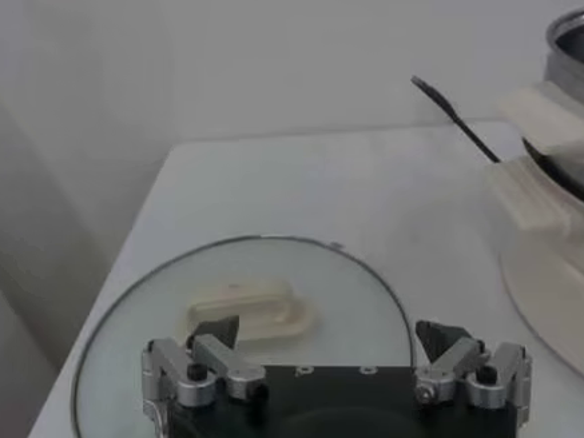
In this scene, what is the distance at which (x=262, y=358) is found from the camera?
1.193ft

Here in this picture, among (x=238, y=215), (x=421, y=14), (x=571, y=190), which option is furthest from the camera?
(x=421, y=14)

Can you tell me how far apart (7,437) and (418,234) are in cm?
69.4

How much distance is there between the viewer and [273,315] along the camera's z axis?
346 mm

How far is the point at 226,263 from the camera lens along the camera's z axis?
45.6cm

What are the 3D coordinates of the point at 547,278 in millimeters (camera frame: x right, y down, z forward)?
(199, 46, 334)

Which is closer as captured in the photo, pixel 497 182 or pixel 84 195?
pixel 497 182

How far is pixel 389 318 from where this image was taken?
1.281 feet

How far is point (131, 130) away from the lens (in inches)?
26.81

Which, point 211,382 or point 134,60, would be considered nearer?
point 211,382

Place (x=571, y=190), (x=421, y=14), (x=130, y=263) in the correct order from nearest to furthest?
(x=571, y=190), (x=130, y=263), (x=421, y=14)

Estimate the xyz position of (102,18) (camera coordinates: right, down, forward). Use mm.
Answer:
(-251, -266, 588)

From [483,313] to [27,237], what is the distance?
0.77 metres

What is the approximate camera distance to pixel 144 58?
0.62 meters

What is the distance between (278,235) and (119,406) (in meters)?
0.23

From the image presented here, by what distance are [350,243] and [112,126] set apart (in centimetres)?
42.5

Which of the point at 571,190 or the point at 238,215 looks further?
the point at 238,215

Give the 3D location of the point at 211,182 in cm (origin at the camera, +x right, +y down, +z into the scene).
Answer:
(-10.7, -4.9, 59.1)

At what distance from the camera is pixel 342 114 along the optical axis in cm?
67.4

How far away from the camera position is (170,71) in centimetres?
63.1

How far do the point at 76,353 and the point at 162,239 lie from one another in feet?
0.51

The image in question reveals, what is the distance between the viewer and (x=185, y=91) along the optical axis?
648 mm

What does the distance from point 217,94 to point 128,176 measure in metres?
0.21
